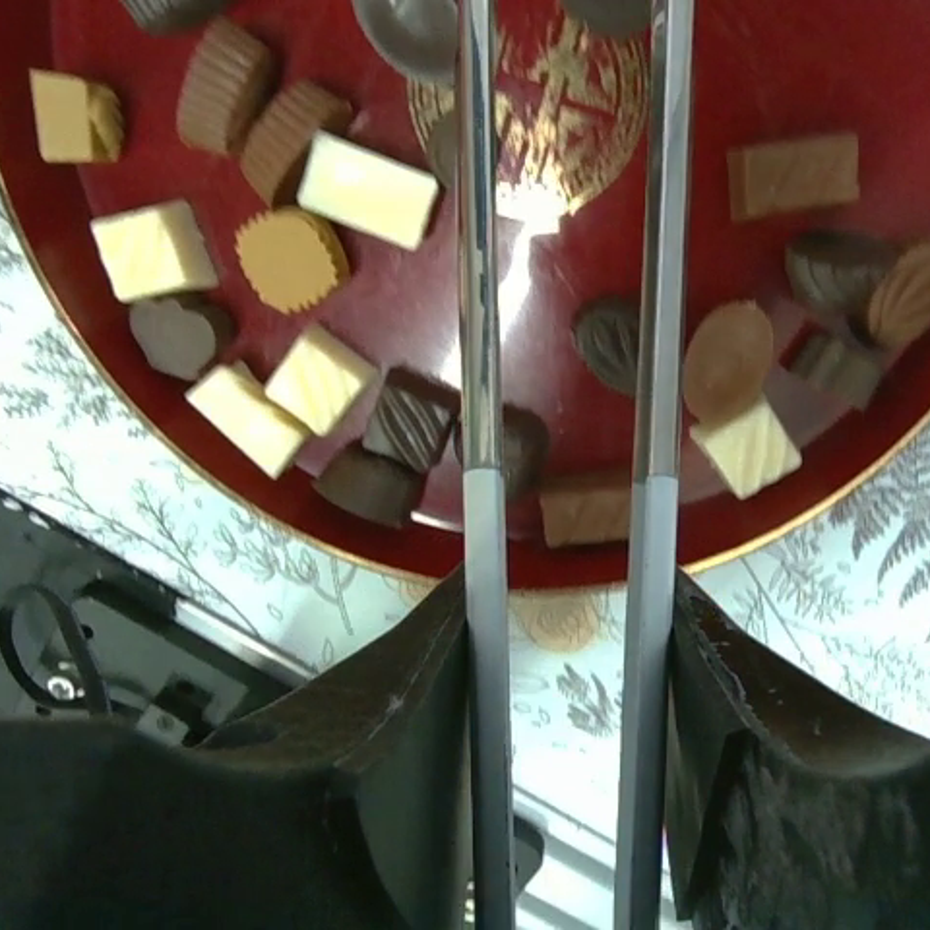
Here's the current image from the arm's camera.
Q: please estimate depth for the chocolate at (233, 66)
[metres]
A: 0.224 metres.
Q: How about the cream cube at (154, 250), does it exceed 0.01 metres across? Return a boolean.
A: True
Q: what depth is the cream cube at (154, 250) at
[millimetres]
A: 246 millimetres.
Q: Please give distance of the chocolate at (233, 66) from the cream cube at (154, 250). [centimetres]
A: 5.9 centimetres.
